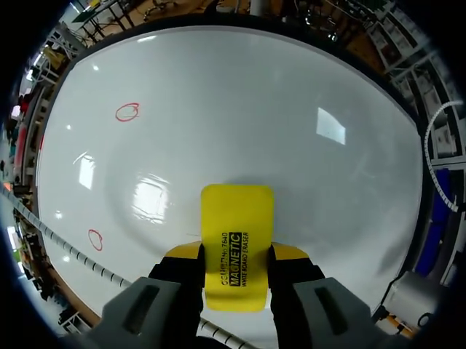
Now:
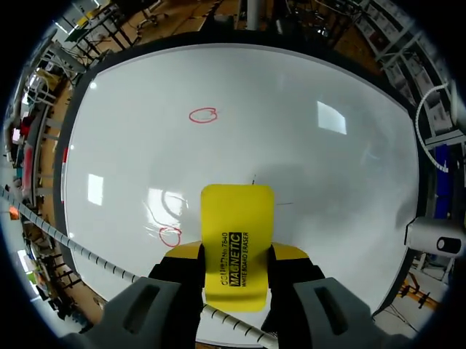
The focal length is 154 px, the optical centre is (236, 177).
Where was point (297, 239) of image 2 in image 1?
hidden
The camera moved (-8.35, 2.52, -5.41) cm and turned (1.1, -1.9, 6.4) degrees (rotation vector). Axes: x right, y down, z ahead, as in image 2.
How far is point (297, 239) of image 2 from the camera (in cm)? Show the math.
Same point in image 1: hidden, so can't triangulate
Depth: about 17.9 cm
